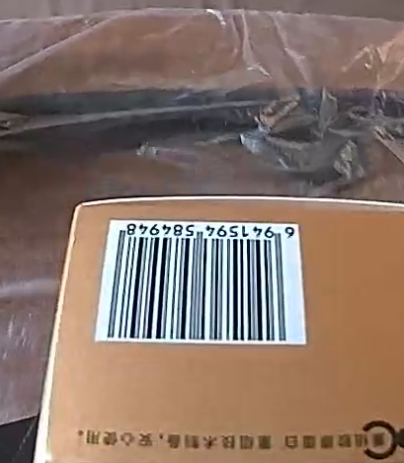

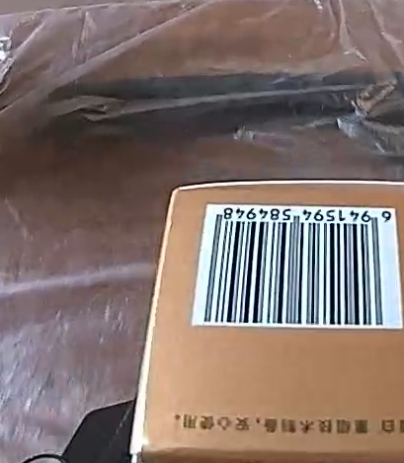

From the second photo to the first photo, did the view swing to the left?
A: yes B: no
B: no

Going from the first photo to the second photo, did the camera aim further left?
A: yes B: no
A: yes

